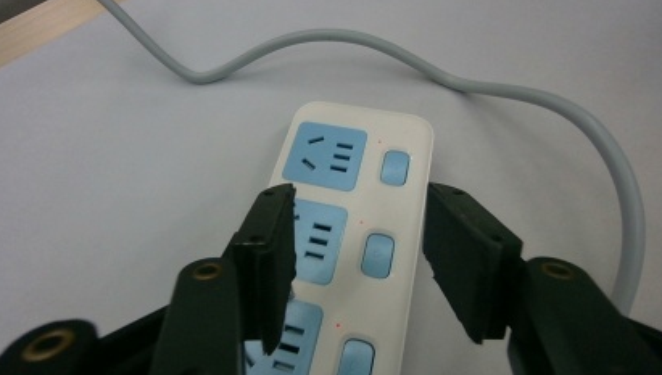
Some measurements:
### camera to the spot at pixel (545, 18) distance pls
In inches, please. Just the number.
9.6

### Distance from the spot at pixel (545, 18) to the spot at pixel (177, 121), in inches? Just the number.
10.3

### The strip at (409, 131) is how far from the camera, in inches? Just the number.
6.8

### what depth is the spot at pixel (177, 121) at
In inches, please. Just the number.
8.8

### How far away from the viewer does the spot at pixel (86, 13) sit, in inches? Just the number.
12.0

